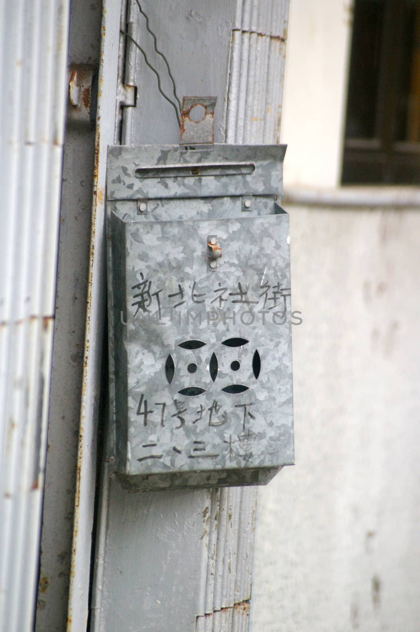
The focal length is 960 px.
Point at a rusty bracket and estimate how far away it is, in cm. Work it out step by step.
Position in the image: (81, 94)
Edges: (81, 66), (81, 123)
Span in the image = 123 - 66 = 57 px
True span ~ 5.5 cm
Depth = focal length * true span / span in the image = 960 * 5.5 / 57 = 92.6 cm
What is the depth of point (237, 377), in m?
0.91
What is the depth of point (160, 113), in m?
0.96
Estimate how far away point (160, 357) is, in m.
0.89
